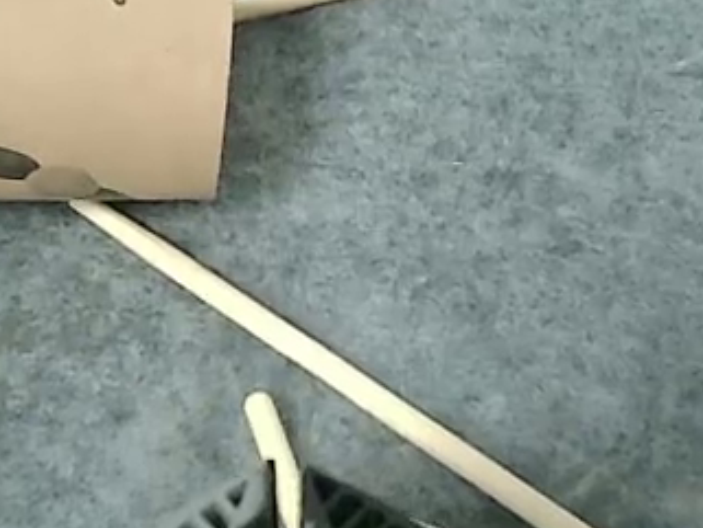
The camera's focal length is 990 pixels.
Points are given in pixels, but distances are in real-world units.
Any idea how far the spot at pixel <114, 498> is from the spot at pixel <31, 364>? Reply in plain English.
Around 2.6 centimetres, point to point.
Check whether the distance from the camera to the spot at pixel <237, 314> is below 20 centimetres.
Yes.
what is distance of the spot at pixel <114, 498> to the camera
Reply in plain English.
That's 15.2 centimetres.
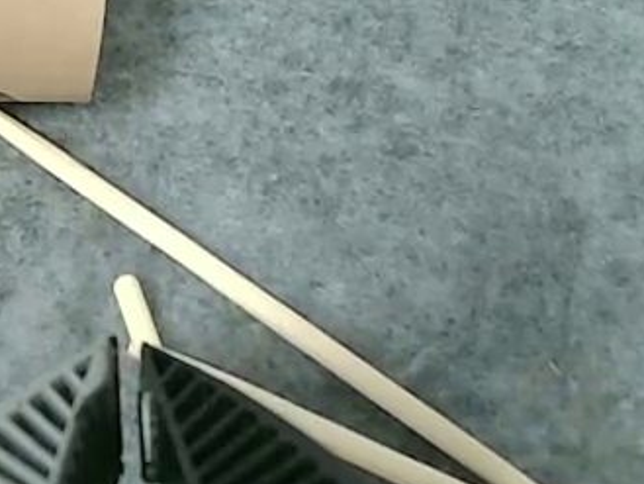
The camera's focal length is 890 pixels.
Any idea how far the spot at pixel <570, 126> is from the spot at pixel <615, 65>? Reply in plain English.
Around 1.8 centimetres, point to point.
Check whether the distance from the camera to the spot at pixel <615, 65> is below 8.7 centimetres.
No.
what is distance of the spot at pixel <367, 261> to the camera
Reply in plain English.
That's 17.6 centimetres.
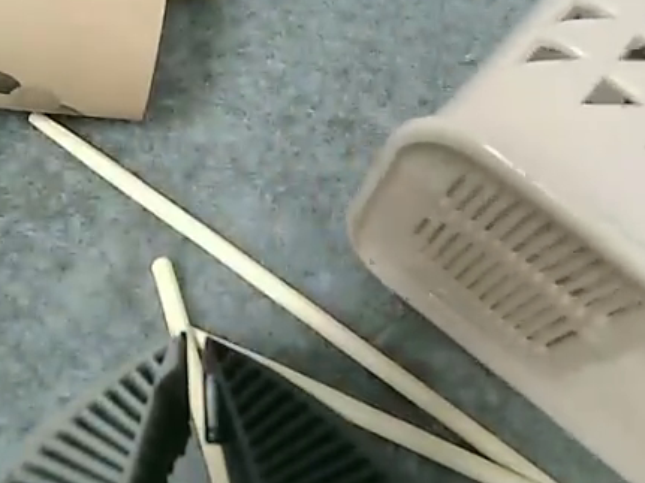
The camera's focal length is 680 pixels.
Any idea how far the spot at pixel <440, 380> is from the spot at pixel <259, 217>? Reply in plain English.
Around 5.6 centimetres, point to point.
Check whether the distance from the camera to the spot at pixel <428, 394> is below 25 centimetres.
Yes.
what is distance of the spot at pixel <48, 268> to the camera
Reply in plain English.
That's 14.7 centimetres.
